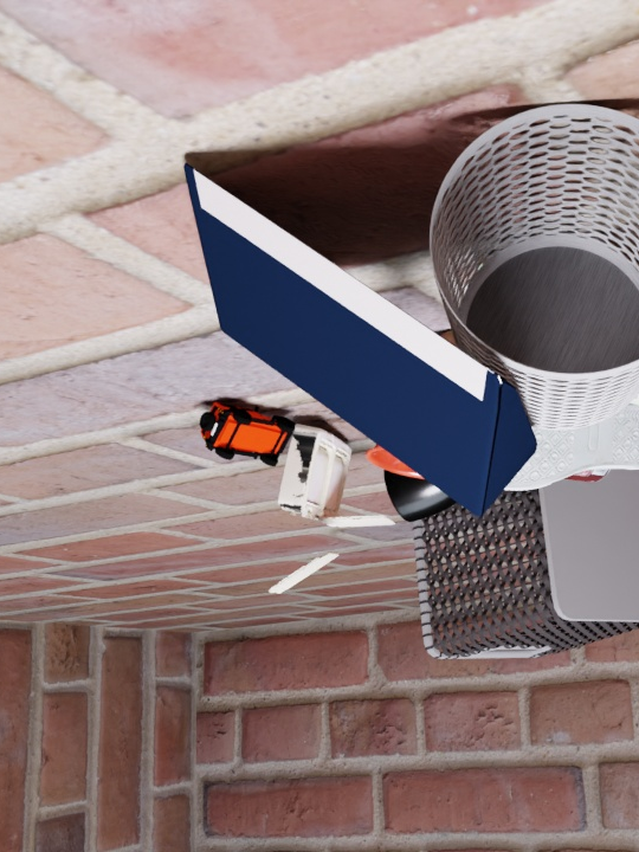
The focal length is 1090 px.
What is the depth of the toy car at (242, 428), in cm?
112.5
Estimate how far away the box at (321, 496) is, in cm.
121.1
